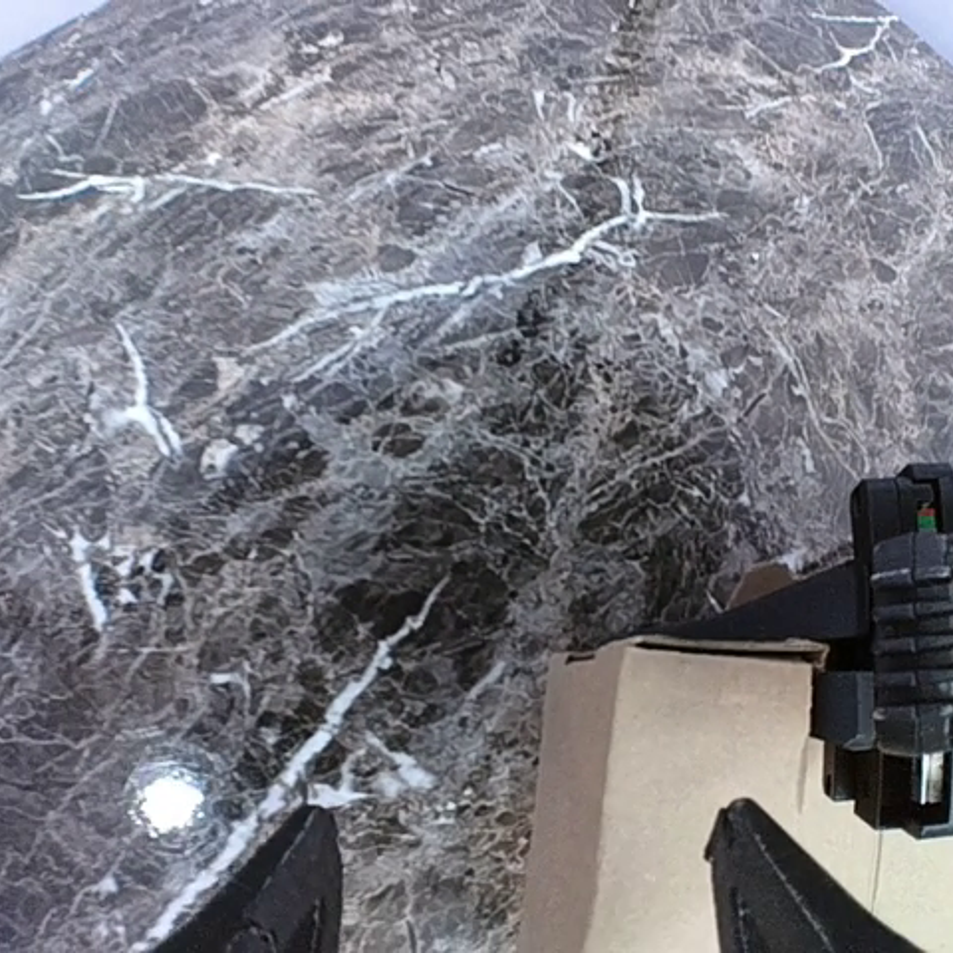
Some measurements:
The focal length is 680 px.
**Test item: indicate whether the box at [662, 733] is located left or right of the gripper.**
right

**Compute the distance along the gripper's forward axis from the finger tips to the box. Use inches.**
1.7

